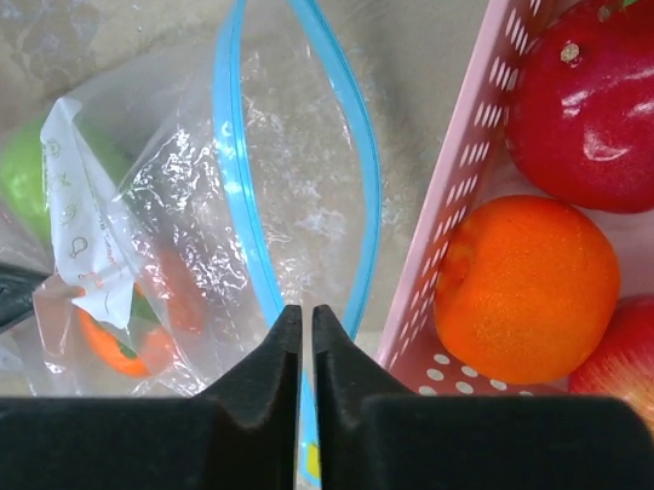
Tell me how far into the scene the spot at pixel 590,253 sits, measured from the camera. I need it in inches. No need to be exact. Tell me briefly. 7 inches or so.
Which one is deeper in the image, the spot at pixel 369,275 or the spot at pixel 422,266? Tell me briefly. The spot at pixel 369,275.
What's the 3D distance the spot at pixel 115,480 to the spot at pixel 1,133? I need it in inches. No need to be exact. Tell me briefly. roughly 17 inches
